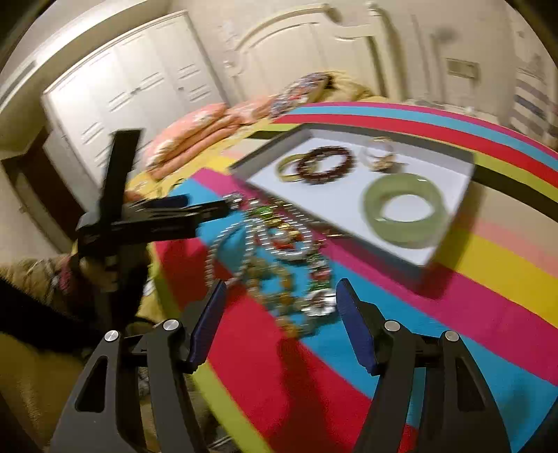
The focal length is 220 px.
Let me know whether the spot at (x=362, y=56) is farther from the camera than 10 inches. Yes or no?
yes

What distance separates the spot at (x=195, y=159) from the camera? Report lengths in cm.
117.2

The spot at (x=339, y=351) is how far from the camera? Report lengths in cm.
12.0

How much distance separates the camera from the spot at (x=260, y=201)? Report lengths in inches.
10.2

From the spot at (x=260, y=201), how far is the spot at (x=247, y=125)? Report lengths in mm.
1267

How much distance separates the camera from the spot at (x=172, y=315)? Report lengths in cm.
19.1

